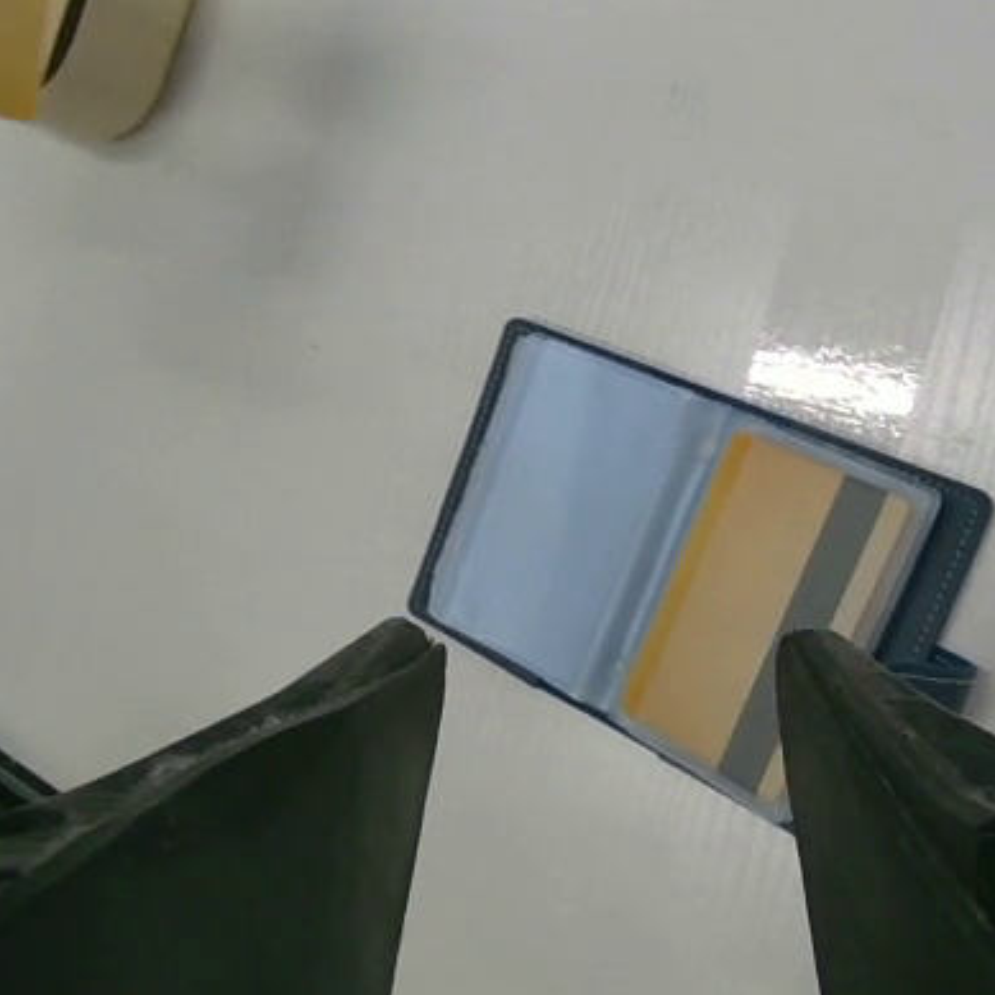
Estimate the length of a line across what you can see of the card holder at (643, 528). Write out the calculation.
Actual size ≈ 9.8 cm
Opposite edges: (648, 742), (773, 414)
Apparent size = sqrt((773 - 648)^2 + (742 - 414)^2) = 351 px
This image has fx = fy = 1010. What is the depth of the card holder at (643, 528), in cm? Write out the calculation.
Depth = focal length * actual size / apparent size = 1010 * 9.8 / 351 = 28.2 cm
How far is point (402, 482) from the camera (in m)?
0.343
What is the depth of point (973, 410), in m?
0.257
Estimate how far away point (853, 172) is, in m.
0.276
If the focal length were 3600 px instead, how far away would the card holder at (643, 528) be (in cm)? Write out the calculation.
Depth = focal length * actual size / apparent size = 3600 * 9.8 / 351 = 100.5 cm
